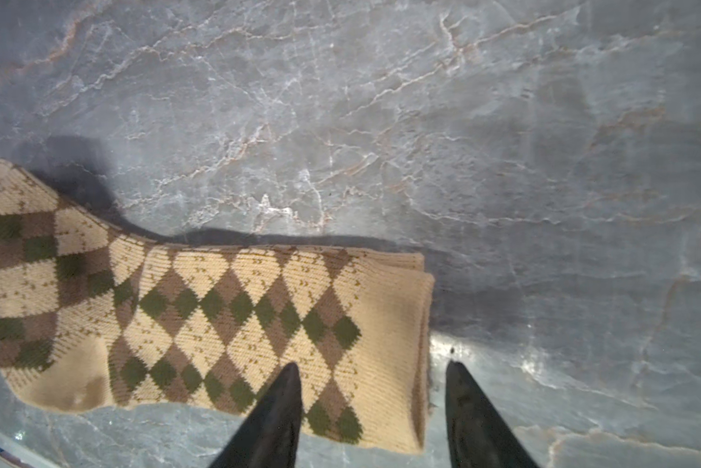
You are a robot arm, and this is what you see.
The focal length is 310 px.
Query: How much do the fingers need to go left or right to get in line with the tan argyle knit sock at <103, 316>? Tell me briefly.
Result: 15 cm to the left or so.
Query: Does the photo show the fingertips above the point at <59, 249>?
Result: No.
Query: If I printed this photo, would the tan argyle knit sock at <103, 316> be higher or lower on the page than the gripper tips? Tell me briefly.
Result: The tan argyle knit sock at <103, 316> is higher in the photo.
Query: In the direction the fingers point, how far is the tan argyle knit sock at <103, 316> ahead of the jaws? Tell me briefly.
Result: About 7 cm along the axis.
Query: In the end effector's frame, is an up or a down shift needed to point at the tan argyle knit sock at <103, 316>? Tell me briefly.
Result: Shift down.
